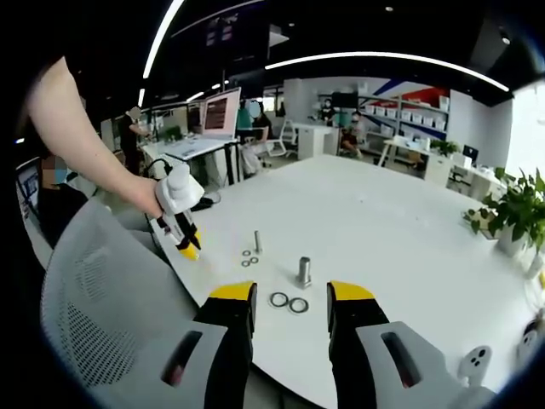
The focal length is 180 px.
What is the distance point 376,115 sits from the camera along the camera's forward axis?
14.117 ft

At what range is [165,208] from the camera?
0.883 ft

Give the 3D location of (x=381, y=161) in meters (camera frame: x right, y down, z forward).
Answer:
(1.687, -0.729, 2.768)

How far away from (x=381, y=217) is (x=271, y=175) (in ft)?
1.792

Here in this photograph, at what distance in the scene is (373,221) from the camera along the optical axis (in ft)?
1.681

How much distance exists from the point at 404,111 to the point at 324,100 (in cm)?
258.7

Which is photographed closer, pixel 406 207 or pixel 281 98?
pixel 406 207

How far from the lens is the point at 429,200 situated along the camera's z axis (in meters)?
0.641

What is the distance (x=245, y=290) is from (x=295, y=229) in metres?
0.395

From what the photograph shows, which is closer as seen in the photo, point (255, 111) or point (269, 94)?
point (255, 111)

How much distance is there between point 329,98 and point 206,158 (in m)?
4.658

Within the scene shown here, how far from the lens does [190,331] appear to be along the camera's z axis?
53 millimetres

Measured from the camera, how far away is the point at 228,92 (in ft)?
2.369

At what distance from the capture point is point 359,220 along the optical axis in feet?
1.704

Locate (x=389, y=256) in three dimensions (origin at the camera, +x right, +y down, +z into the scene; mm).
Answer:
(256, 131, 372)

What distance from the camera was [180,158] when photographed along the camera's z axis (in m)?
0.616

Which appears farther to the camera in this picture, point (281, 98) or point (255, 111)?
point (281, 98)
